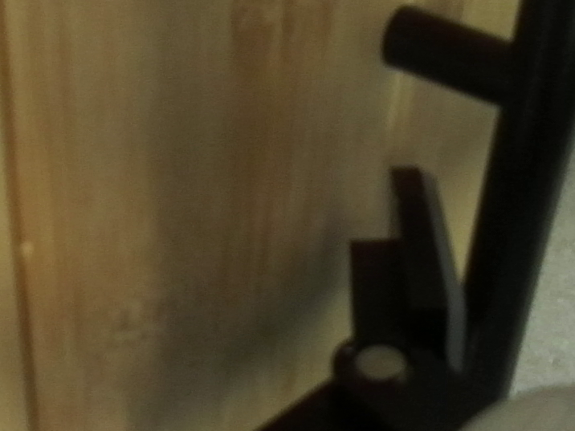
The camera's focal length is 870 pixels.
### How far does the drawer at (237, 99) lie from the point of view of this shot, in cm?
10.9cm

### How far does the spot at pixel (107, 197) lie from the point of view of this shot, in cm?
9.6cm

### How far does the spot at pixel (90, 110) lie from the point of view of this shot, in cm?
8.9cm

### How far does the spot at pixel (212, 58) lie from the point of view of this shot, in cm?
10.2cm

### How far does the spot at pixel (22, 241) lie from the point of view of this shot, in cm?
8.9cm

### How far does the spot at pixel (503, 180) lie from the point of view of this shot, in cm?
12.9cm

